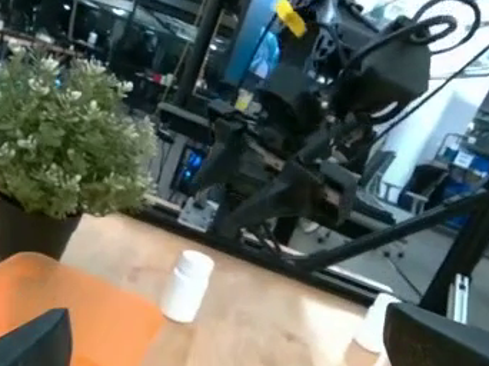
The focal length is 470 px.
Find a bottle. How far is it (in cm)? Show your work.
Pixel: (186, 286)
Endpoints: (173, 320), (201, 253)
Size in pixels = √((201 - 173)² + (320 - 253)²) = 73 px
Real size ≈ 7.9 cm
Distance from the camera = focal length × real size / size in pixels = 470 × 7.9 / 73 = 50.9 cm
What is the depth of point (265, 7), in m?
1.285
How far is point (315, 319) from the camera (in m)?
0.633
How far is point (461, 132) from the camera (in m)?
4.145
